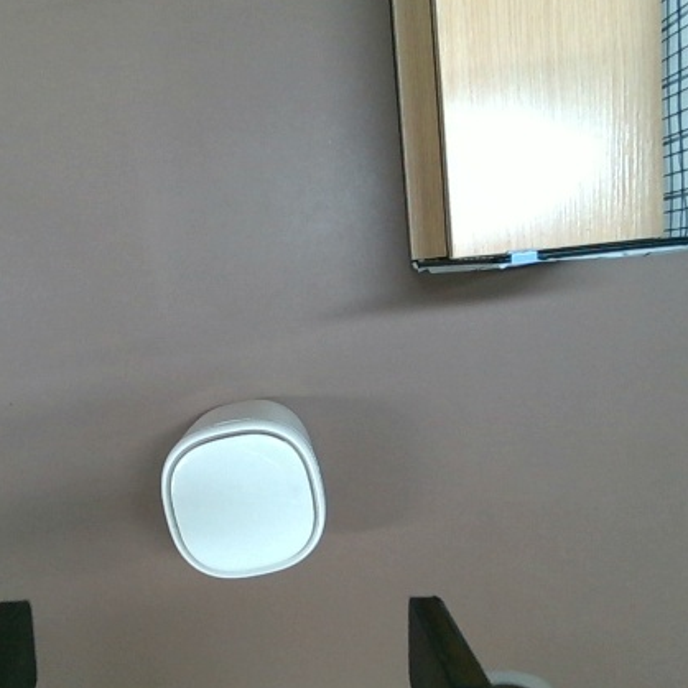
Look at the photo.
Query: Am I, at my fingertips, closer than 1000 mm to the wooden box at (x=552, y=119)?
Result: Yes
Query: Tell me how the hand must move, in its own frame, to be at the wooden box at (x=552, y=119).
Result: 214 mm right, 198 mm up, 330 mm forward.
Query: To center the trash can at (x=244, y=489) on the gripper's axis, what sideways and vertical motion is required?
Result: 11 mm left, 89 mm down.
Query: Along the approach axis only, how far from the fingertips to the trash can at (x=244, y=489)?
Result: Approximately 364 mm.
